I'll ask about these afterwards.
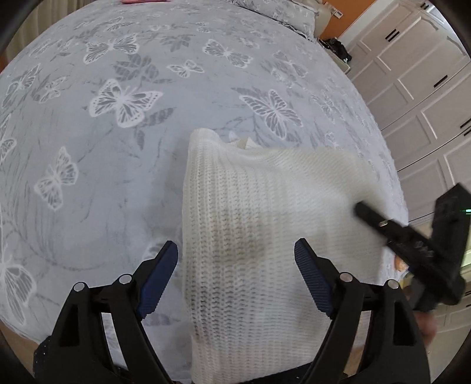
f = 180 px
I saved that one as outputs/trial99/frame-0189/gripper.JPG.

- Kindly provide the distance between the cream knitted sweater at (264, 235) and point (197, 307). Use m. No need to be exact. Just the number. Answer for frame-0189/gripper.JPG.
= 0.08
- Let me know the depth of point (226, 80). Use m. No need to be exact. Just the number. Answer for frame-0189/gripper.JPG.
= 0.29
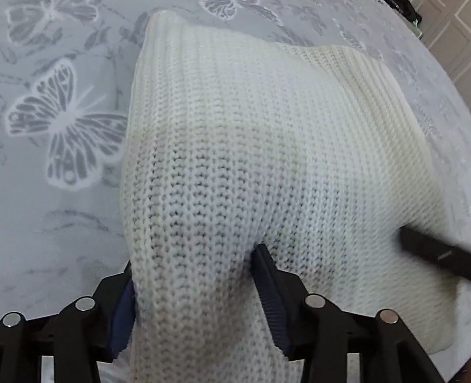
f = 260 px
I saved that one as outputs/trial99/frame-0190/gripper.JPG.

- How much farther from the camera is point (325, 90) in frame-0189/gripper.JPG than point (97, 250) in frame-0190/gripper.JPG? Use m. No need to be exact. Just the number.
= 0.37
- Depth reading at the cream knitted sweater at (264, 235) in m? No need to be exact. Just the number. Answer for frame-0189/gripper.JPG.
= 0.15
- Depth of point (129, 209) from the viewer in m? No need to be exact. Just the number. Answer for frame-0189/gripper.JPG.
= 0.16
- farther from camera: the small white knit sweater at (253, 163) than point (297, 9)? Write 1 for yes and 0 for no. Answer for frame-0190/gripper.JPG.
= 0
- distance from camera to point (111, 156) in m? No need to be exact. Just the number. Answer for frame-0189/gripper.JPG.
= 0.17
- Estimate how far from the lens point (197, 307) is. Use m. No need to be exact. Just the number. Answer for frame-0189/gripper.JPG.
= 0.12
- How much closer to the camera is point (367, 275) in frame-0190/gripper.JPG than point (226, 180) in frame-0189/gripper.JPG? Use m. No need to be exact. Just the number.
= 0.03
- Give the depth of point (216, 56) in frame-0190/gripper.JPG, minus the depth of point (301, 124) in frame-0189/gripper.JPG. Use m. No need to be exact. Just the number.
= -0.21
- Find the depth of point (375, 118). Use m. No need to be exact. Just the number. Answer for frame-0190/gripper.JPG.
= 0.16
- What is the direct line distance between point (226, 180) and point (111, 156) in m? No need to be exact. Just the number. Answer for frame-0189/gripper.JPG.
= 0.14
